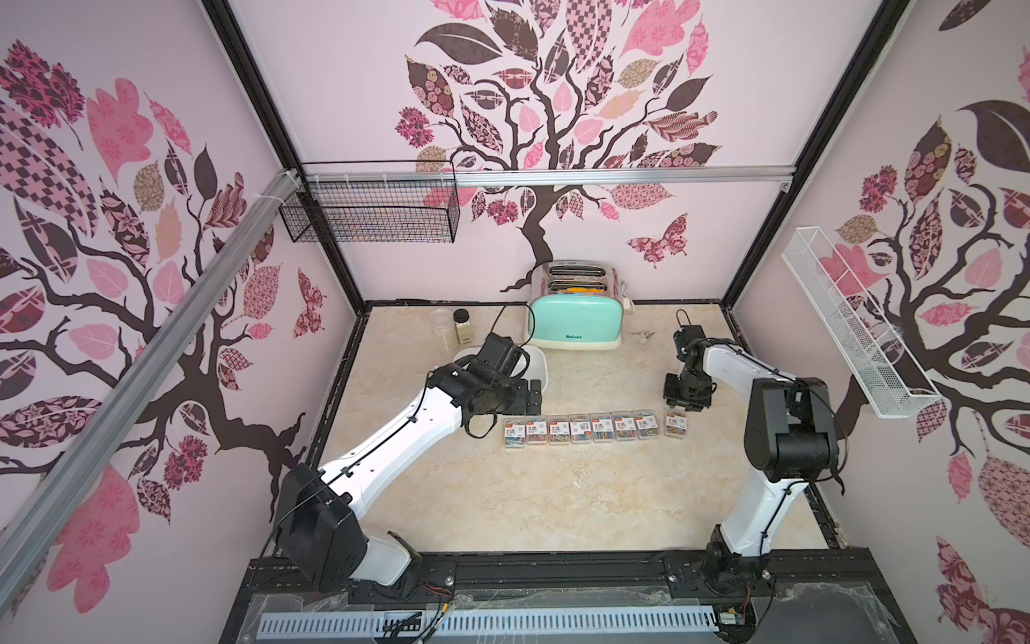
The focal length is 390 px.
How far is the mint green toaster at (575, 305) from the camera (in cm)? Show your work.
Endpoints: (528, 305), (622, 305)
True span ≈ 24.4 cm
Span in the image = 622 − 528 = 94 px
Depth = focal length × true span ÷ span in the image = 390 × 24.4 ÷ 94 = 101.2 cm
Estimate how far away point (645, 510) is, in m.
0.840
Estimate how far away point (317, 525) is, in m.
0.406
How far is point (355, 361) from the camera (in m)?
1.106
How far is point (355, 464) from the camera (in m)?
0.446
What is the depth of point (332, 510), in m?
0.404
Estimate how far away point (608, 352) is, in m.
1.109
